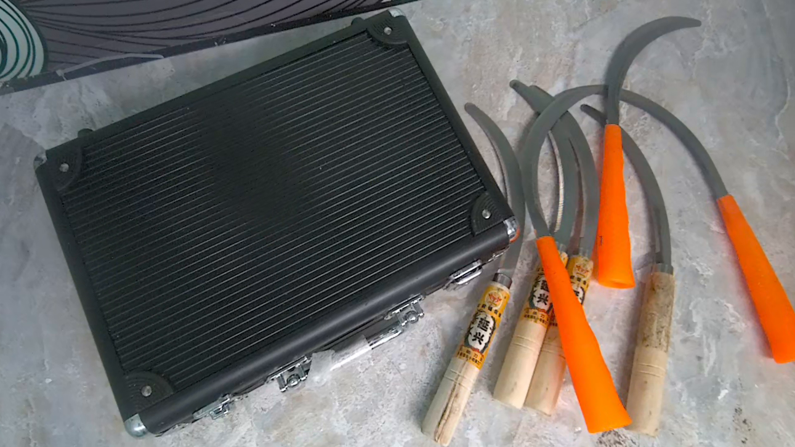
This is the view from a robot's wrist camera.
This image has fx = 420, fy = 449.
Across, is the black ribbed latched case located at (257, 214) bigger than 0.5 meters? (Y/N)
N.

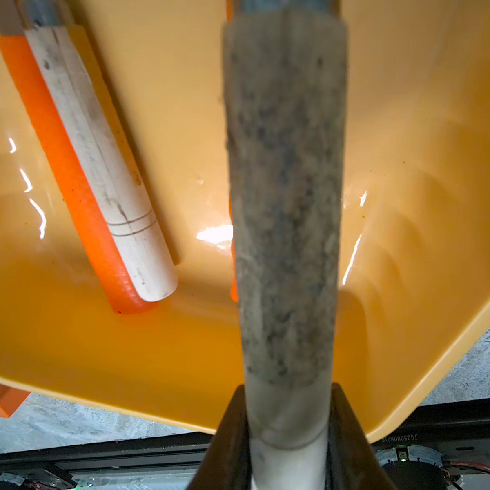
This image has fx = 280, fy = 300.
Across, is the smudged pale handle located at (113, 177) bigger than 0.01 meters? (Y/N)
Y.

